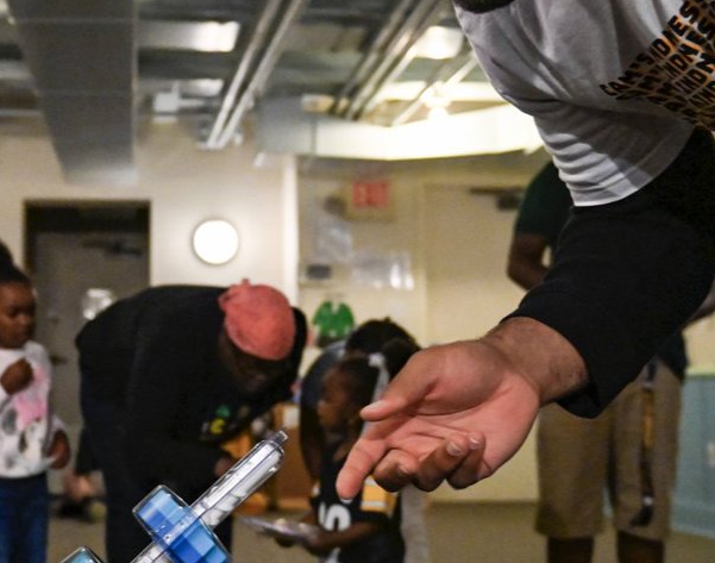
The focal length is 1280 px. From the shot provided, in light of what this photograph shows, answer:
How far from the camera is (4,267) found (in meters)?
3.23

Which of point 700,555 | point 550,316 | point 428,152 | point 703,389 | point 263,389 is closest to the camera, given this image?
point 550,316

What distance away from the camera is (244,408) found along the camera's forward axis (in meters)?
2.94

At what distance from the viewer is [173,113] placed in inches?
330

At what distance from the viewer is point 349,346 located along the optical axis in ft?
10.8

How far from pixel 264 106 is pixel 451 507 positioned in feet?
9.72

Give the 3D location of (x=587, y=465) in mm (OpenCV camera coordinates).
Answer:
(511, 411, 2896)

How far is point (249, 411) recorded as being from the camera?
9.76ft

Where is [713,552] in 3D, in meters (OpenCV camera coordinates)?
(1.61, 1.23, 5.94)

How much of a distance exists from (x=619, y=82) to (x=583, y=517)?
200 centimetres

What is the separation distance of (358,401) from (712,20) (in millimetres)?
1994

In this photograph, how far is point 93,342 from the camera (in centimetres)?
317

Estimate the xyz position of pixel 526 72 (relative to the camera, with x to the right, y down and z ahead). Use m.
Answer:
(0.14, -0.17, 1.06)

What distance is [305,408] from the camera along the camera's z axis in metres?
3.38

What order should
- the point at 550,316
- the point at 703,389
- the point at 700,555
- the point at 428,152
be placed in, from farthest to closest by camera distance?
the point at 428,152, the point at 703,389, the point at 700,555, the point at 550,316

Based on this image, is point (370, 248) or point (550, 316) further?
point (370, 248)

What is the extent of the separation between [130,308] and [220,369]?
45cm

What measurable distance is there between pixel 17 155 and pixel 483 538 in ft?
14.7

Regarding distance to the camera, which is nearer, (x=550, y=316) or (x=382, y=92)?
(x=550, y=316)

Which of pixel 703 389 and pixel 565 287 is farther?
pixel 703 389

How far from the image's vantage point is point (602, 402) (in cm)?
109

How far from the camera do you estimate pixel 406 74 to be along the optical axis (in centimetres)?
797

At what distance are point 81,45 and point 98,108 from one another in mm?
1186
